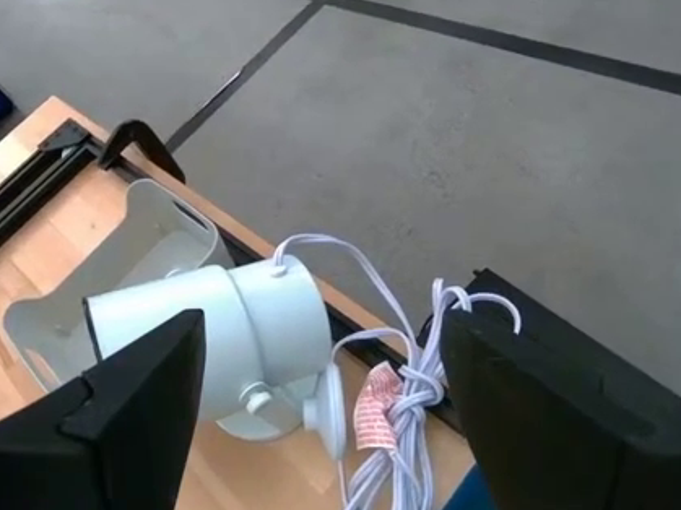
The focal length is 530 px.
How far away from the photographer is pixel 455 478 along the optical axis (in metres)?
0.384

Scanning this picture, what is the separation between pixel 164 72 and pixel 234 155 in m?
0.681

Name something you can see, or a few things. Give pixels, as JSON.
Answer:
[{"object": "white cord", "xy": [420, 388]}, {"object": "white round gadget", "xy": [210, 343]}]

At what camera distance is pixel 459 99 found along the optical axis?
1.736 m

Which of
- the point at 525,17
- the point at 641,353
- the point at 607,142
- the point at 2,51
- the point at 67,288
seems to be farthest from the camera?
the point at 2,51

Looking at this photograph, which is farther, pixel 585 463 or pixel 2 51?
pixel 2 51

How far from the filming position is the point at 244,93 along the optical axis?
2002 millimetres

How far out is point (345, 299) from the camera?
47.3 centimetres

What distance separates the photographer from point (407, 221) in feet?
5.058

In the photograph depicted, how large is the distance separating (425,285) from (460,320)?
1.341m

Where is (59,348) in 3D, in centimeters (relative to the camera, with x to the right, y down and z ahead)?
(-27.8, 9.3, 49.3)

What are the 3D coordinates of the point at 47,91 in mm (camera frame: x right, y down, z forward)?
(-1391, -777, 2341)

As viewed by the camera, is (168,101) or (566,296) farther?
(168,101)

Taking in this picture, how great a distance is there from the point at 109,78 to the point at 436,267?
175.3cm

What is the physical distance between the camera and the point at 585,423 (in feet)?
0.222

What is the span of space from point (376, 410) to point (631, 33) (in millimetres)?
1798

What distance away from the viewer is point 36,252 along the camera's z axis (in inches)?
23.72

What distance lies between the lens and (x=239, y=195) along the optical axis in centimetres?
173.3
